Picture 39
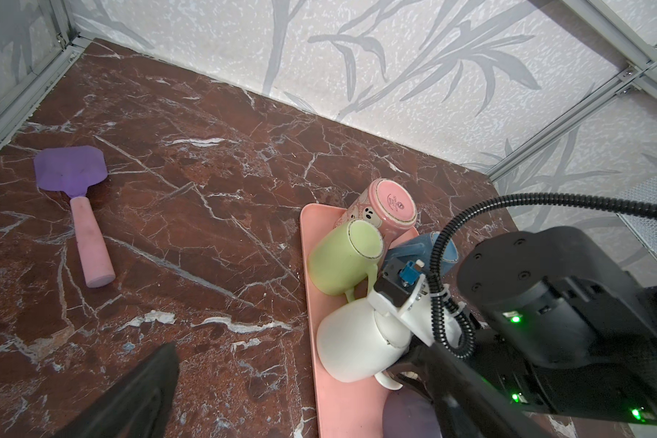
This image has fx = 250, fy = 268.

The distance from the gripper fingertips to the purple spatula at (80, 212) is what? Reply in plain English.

32.4 cm in a straight line.

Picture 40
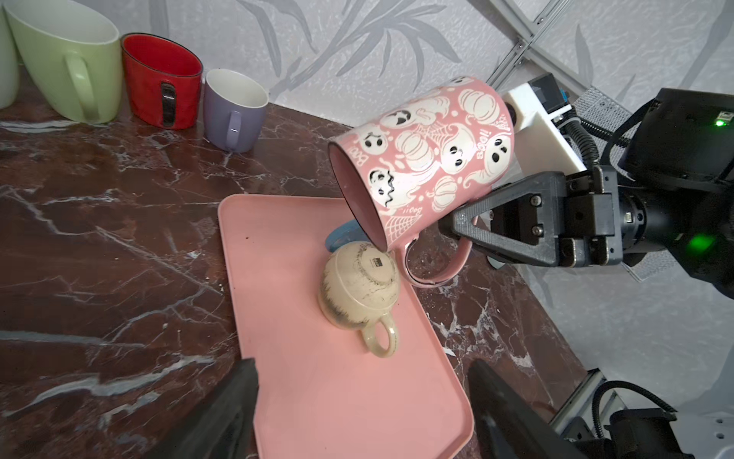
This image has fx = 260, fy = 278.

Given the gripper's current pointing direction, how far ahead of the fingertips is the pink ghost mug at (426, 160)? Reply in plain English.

Looks like 10.4 cm.

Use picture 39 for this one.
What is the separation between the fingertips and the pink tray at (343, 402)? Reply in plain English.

27.9 cm, roughly.

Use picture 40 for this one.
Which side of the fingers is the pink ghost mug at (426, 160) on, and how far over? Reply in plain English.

4.1 cm right to line up with the pink ghost mug at (426, 160).

